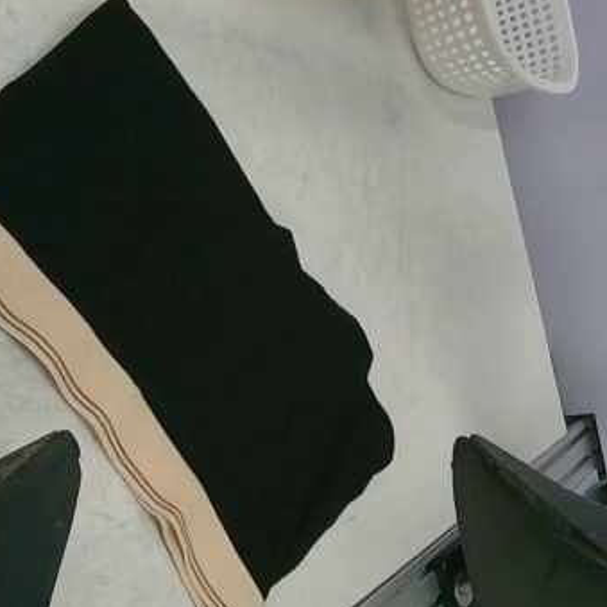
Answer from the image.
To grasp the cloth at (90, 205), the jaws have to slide left.
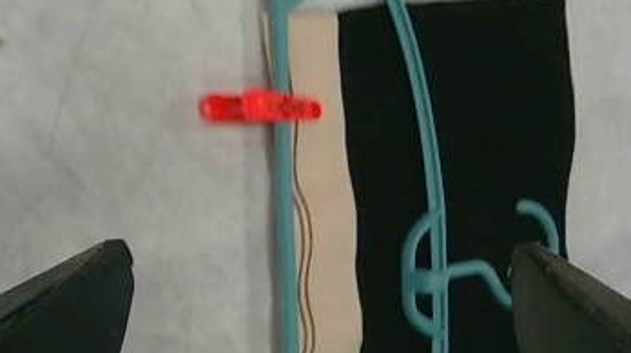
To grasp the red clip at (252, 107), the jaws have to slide left.
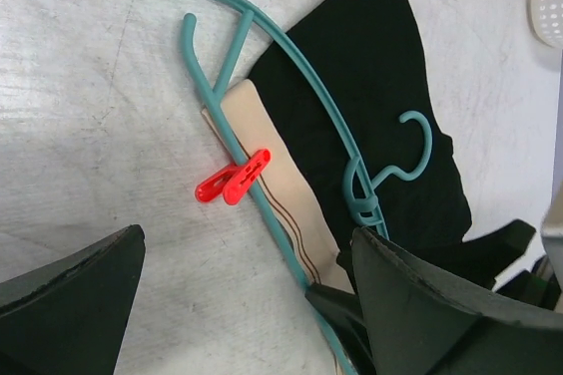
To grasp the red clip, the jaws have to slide left.
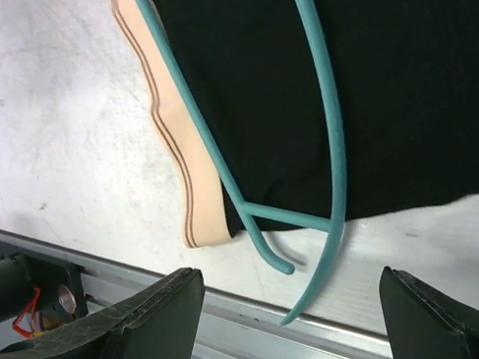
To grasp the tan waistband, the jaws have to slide left.
